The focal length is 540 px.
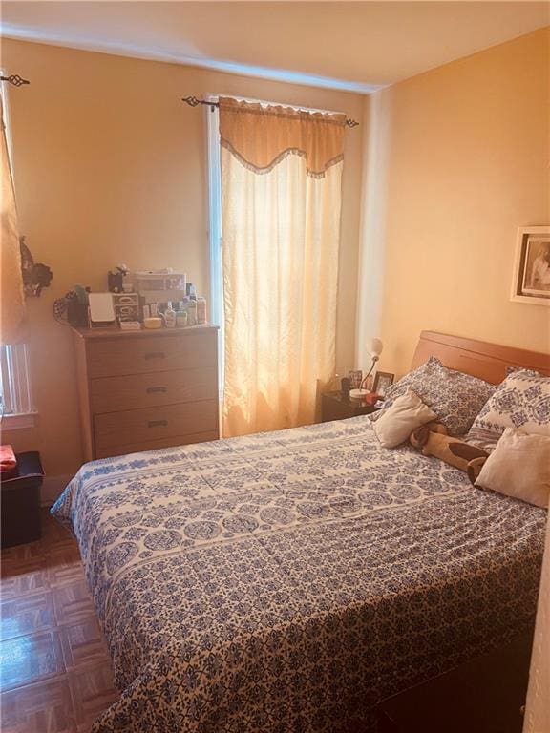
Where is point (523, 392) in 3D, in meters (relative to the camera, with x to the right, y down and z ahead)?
(1.17, 0.12, 2.53)

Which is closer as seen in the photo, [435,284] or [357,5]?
[357,5]

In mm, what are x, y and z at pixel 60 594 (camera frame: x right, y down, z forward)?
(-994, 1056, 2494)

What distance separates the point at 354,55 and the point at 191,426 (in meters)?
2.30

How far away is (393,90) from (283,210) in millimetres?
1065

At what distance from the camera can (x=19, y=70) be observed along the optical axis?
284 cm

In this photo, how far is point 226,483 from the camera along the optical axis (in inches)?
90.4

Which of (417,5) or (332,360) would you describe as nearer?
(417,5)

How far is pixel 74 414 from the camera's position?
332 centimetres

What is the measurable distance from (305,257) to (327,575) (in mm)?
2482

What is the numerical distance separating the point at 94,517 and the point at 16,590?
0.81m

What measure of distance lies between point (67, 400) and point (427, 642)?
247cm

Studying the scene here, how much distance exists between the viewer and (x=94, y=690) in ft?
6.45

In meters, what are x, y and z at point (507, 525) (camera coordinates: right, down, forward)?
(0.87, 0.60, 2.02)

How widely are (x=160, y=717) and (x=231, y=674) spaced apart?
19 cm

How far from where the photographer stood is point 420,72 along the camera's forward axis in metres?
3.27

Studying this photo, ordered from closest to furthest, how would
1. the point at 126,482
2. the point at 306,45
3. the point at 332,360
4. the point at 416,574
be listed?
1. the point at 416,574
2. the point at 126,482
3. the point at 306,45
4. the point at 332,360

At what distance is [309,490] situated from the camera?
226cm

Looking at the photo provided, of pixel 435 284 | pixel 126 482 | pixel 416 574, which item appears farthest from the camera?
pixel 435 284

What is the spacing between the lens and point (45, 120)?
2.95 m

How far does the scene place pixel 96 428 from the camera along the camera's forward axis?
9.68 feet

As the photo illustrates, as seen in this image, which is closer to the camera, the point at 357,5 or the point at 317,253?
the point at 357,5

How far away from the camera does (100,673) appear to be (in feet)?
6.71
